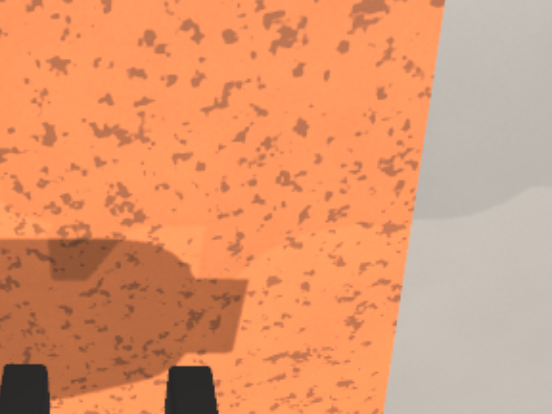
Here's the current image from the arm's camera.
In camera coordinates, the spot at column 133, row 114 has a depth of 11 centimeters.
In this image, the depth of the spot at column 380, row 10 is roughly 11 centimeters.
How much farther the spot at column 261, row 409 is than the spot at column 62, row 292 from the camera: 4 centimeters.
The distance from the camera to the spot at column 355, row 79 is 11 centimeters.
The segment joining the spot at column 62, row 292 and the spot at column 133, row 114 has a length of 4 centimeters.
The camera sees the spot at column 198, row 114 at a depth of 11 centimeters.
